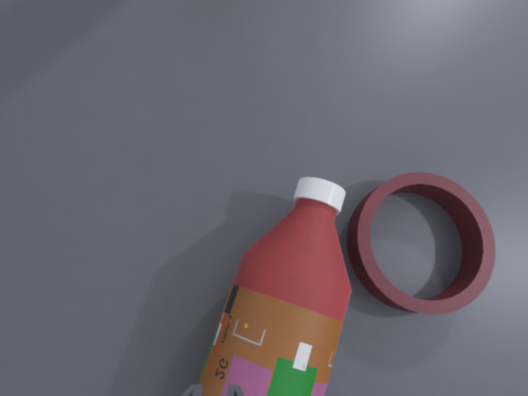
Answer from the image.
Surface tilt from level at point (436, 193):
90 deg
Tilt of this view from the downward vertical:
14 deg
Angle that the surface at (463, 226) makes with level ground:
90 deg
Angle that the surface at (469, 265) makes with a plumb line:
0 deg
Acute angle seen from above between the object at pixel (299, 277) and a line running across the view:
72 deg
